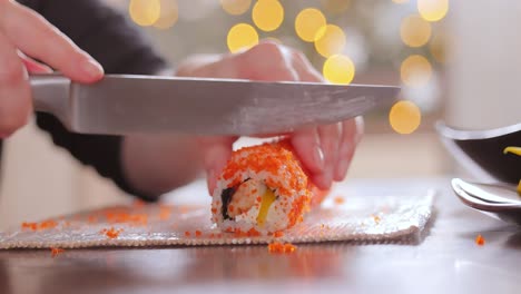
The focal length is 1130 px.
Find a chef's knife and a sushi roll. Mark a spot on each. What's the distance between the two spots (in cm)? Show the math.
Chef's knife: at (200, 105), depth ≈ 68.3 cm
Sushi roll: at (263, 190), depth ≈ 62.6 cm
Difference across the image ≈ 6.2 cm
Depth difference = 68.3 - 62.6 = 5.7 cm
Distance = sqrt(difference across the image^2 + depth difference^2) = sqrt(6.2^2 + 5.7^2) = 8.4 cm
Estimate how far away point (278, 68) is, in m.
0.734
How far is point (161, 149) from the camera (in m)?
0.928
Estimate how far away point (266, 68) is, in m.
0.739
